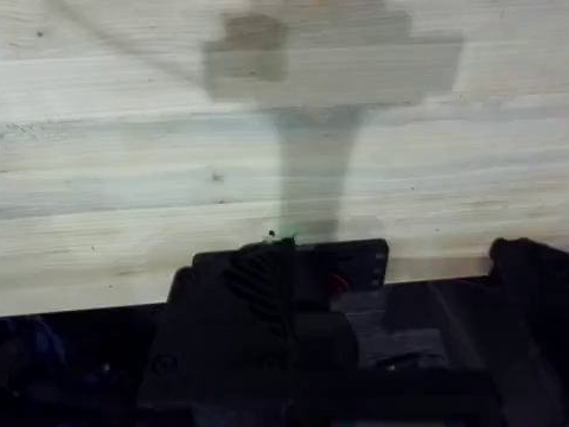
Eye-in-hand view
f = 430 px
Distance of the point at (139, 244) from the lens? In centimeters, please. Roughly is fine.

43

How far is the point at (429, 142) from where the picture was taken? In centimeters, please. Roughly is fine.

38

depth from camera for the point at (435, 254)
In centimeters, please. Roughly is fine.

47

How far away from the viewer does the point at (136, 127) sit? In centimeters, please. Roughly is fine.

35

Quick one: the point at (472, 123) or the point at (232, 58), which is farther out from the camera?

point at (472, 123)

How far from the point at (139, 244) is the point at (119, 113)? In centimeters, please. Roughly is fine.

14

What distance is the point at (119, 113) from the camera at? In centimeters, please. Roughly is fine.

34

